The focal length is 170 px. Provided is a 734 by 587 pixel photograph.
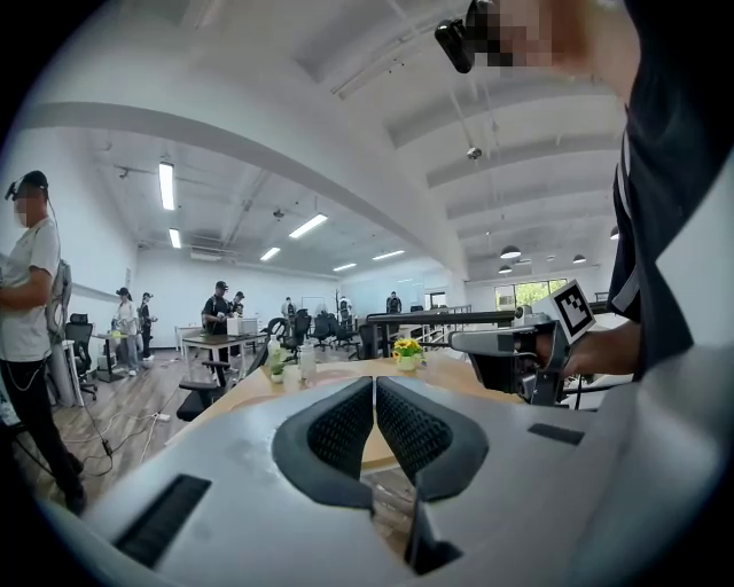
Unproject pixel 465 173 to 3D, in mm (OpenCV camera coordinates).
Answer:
(1954, -2467, 2910)

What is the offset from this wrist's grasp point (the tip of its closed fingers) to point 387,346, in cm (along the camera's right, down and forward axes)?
(14.9, 47.5, 150.9)

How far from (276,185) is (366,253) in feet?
13.67

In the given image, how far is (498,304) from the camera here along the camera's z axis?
215.29 inches

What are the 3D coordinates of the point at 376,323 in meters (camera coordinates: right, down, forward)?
(0.060, 0.318, 1.710)

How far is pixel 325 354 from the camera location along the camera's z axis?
421.2 centimetres

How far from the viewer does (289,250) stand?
6214 millimetres

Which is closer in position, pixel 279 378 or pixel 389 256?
pixel 279 378

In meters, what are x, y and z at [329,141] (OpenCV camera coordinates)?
(-0.390, -1.435, 1.311)

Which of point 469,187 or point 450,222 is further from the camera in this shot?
point 450,222

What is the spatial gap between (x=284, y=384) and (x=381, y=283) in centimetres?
564.7

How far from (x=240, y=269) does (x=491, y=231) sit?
8.50 m

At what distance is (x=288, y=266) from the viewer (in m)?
6.12

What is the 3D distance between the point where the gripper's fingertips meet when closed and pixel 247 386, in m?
0.87

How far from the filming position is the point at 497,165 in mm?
2462

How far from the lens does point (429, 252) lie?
3.52 m

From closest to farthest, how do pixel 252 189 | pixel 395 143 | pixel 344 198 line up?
pixel 344 198 → pixel 395 143 → pixel 252 189

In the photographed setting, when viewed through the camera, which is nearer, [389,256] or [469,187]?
[469,187]

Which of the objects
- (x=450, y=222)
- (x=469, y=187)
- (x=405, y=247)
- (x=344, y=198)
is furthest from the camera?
(x=405, y=247)

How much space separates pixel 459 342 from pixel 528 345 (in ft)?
0.29

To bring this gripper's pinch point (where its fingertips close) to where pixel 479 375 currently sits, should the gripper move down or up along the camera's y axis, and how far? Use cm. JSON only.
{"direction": "down", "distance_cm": 6.6}

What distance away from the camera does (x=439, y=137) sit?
2.24 m

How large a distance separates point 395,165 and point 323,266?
508.6 cm

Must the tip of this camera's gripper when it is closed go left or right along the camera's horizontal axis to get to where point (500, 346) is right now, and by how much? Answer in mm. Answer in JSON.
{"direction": "right", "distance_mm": 149}

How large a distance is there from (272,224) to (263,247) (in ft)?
5.13

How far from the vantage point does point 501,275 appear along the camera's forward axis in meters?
5.61

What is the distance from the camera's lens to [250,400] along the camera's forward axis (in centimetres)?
48.4
